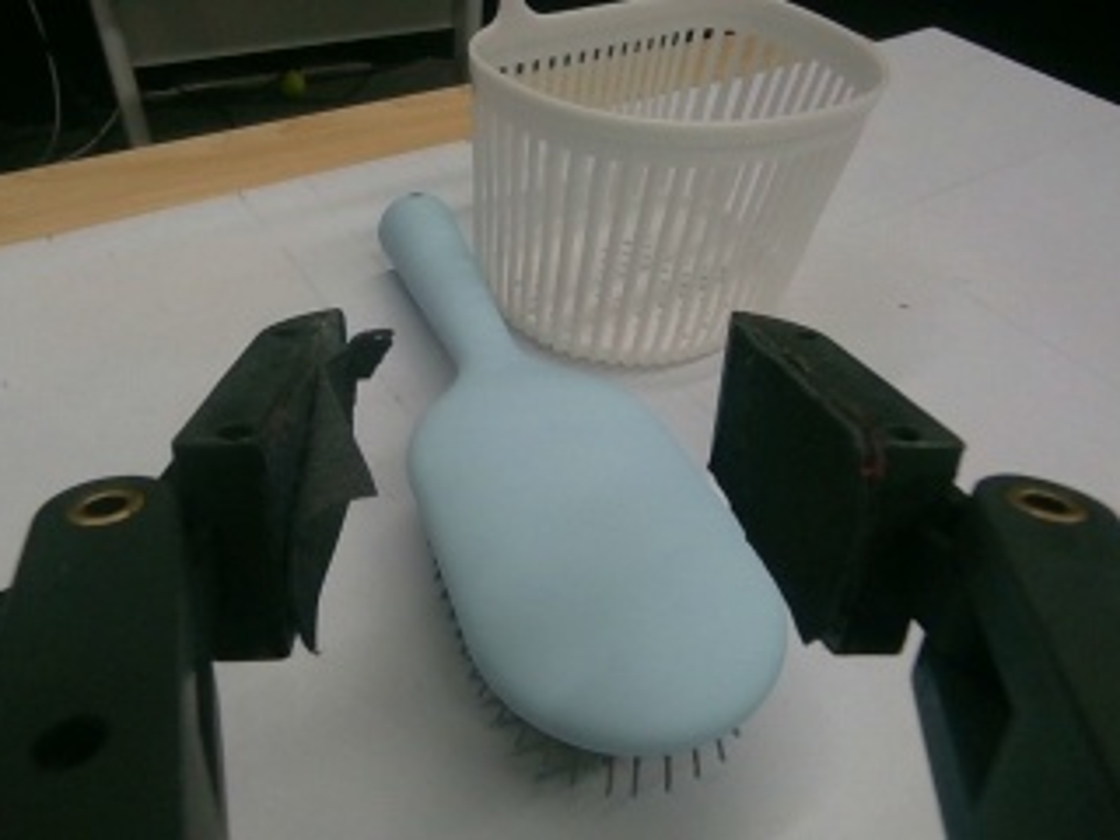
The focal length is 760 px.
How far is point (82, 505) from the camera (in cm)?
7.4
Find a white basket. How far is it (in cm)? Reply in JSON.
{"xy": [691, 218], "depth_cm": 22.4}
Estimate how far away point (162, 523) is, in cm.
7.1
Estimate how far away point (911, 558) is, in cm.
8.2
